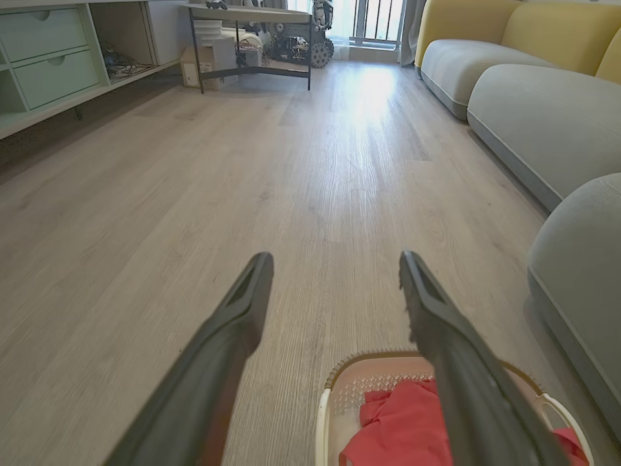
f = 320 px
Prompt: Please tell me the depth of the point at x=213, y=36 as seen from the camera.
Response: 1.994 metres

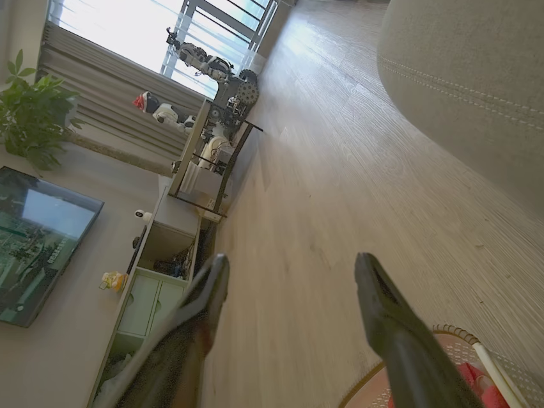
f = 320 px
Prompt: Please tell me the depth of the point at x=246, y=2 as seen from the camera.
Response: 3.523 metres

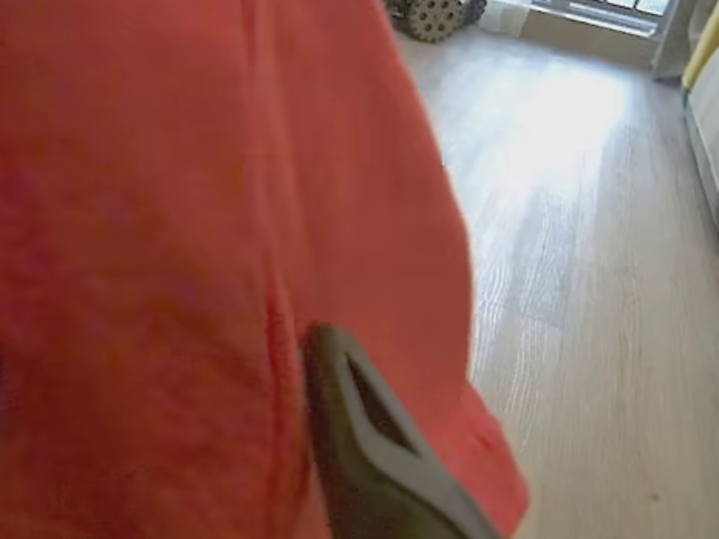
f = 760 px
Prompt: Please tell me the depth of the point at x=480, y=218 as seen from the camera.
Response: 1.693 metres

